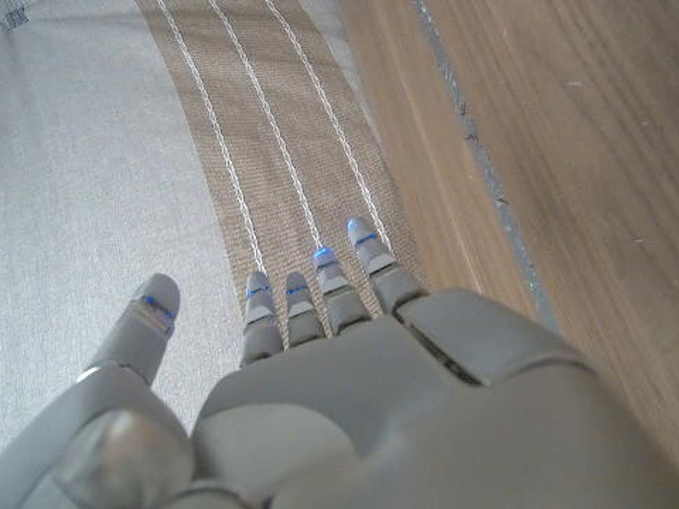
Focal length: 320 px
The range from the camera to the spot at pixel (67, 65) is 64.7 cm.
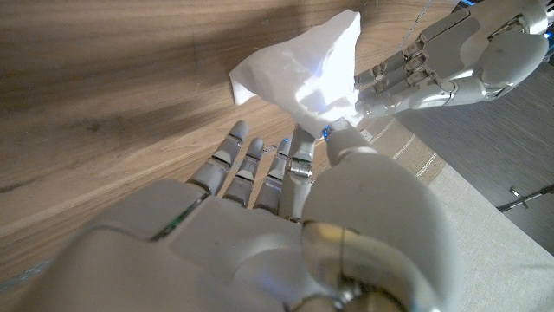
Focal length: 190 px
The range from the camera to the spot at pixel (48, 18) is 10.7 cm.
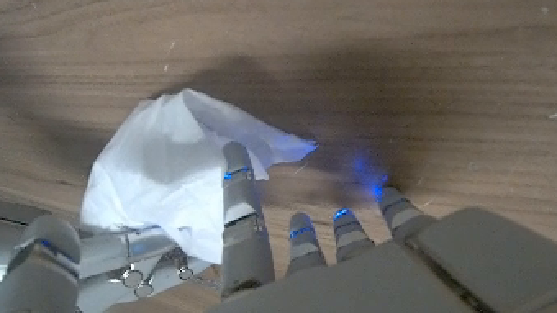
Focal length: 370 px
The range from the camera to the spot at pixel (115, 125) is 28.2 cm.
